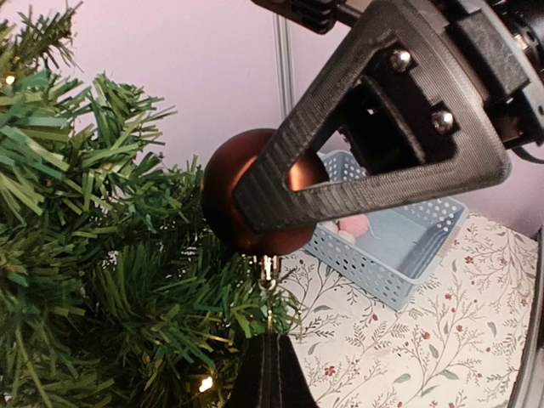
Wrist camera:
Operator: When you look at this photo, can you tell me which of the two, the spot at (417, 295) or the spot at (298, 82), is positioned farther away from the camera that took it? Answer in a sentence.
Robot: I think the spot at (298, 82).
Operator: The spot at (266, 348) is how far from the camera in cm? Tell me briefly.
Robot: Somewhere near 8.0cm.
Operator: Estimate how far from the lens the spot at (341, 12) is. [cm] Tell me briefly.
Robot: Estimated at 11.2cm.
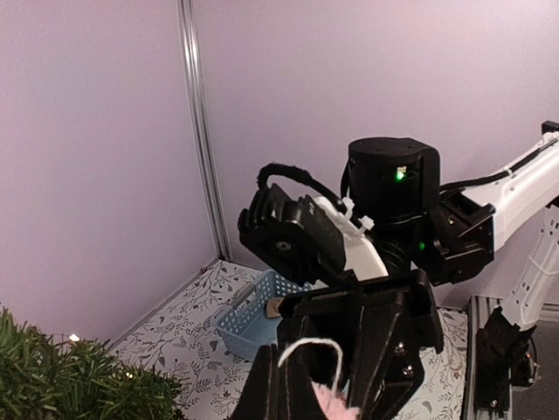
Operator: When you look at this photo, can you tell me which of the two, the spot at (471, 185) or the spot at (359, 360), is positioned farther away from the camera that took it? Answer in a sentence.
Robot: I think the spot at (471, 185).
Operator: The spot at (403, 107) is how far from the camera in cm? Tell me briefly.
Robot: Somewhere near 53.6cm.
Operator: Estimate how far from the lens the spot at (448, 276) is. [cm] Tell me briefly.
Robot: Estimated at 21.7cm.
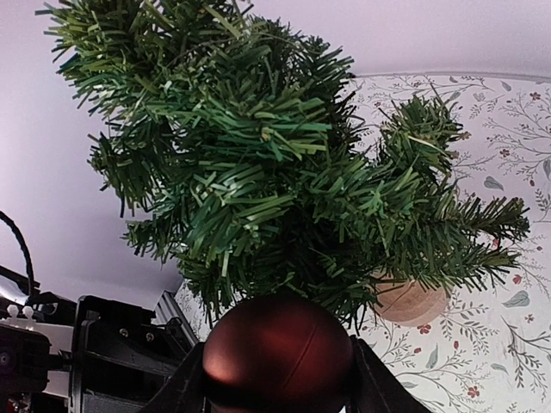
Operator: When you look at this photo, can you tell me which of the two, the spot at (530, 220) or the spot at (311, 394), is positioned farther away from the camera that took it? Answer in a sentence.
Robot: I think the spot at (530, 220).
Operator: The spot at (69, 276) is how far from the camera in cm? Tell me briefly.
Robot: Somewhere near 61.3cm.
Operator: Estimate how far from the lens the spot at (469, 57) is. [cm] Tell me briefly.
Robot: Estimated at 41.2cm.
